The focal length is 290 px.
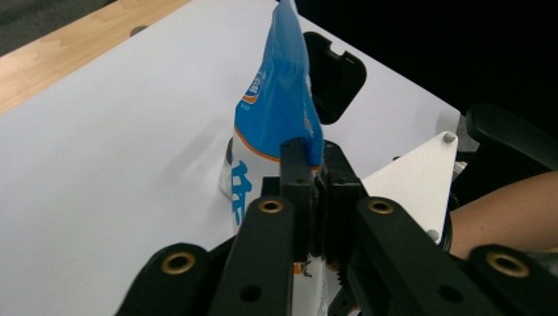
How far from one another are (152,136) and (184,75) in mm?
110

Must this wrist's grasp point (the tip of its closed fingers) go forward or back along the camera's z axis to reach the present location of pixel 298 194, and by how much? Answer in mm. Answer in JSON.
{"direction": "back", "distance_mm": 32}

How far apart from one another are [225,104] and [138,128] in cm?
11.4

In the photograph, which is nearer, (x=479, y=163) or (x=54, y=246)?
(x=54, y=246)

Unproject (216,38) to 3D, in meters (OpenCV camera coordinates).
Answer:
(-0.097, -0.189, 0.453)

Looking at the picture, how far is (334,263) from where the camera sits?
0.087 m

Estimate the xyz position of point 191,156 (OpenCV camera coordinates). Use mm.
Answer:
(-100, -2, 332)

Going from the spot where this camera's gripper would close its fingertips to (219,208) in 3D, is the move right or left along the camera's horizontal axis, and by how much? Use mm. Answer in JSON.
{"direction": "left", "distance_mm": 74}

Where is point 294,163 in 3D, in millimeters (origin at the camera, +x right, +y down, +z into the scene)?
(5, 2, 92)

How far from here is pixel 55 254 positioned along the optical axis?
9.66 inches

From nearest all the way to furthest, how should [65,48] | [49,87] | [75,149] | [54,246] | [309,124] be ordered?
[309,124]
[54,246]
[75,149]
[49,87]
[65,48]

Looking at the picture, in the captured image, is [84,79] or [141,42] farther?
[141,42]

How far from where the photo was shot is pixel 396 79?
1.762 feet

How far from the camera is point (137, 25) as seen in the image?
440mm

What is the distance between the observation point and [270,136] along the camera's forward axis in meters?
0.135

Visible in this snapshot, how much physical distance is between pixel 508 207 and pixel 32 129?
1.657 feet

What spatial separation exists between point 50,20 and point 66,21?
5.9 centimetres

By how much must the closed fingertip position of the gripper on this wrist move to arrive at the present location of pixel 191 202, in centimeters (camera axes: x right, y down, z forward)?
(-10.3, 4.1, 19.1)

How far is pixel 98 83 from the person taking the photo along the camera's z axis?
347 mm

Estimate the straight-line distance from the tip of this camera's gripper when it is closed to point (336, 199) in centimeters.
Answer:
3.3

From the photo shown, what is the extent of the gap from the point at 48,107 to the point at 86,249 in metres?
0.172

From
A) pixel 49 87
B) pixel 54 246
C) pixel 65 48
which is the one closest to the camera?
pixel 54 246

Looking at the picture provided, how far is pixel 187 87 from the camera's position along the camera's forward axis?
0.384 meters

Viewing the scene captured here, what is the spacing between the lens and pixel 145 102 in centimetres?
35.3

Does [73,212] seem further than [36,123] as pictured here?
No

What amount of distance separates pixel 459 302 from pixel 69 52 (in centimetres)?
48.2

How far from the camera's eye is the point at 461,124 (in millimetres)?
586
